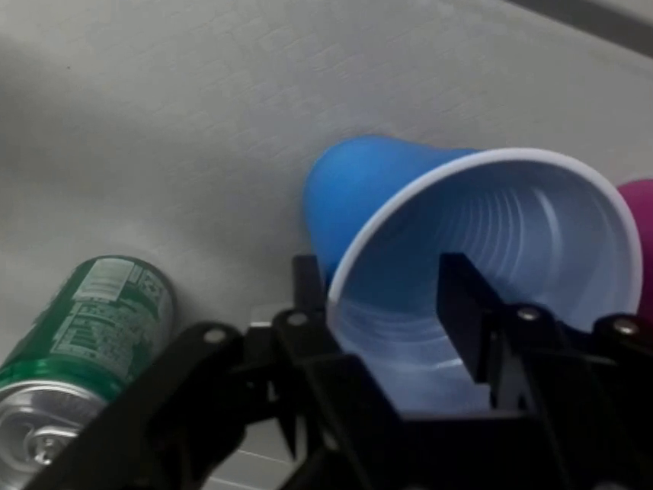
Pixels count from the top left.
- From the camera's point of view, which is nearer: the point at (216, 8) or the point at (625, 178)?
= point at (216, 8)
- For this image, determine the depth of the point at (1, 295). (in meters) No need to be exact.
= 0.27
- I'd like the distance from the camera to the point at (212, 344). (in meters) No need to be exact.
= 0.12
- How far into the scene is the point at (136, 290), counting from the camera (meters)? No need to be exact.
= 0.24
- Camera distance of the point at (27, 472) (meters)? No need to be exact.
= 0.18
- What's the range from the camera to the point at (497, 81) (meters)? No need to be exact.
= 0.25
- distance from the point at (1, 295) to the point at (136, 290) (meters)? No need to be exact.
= 0.09
